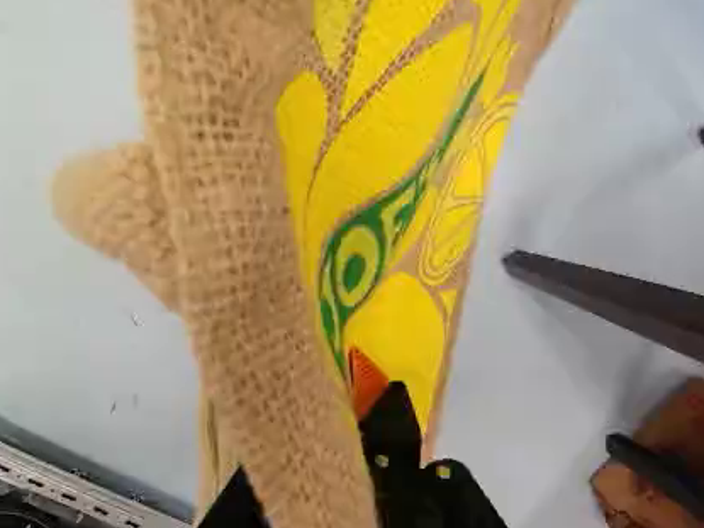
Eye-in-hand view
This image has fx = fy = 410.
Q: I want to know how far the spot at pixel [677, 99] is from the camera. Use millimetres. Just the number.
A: 651
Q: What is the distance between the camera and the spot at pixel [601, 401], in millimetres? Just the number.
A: 728
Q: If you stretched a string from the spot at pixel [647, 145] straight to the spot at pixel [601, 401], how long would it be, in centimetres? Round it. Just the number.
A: 45
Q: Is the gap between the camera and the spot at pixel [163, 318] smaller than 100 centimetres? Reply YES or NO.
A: YES.
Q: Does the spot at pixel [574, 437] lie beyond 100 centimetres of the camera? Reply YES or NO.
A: NO.
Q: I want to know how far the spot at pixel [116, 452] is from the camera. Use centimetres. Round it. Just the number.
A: 64
